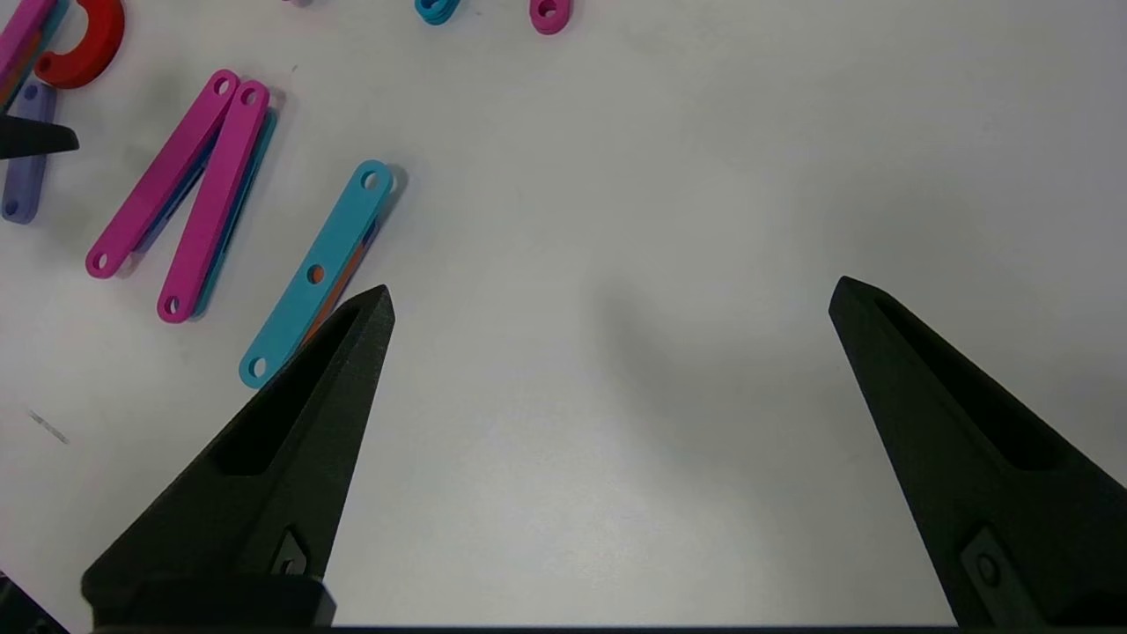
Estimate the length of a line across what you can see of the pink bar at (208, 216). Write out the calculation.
Physical size ≈ 12.9 cm
Opposite edges: (170, 323), (257, 82)
Size in the image = √((257 − 170)² + (323 − 82)²) = 256 px
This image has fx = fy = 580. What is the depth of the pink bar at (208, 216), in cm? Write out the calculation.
Depth = focal length × physical size ÷ size in the image = 580 × 12.9 ÷ 256 = 29.2 cm
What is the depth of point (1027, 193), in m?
0.207
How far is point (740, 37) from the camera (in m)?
0.244
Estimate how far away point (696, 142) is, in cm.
24.0
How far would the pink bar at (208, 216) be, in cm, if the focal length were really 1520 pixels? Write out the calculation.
Depth = focal length × physical size ÷ size in the image = 1520 × 12.9 ÷ 256 = 76.6 cm
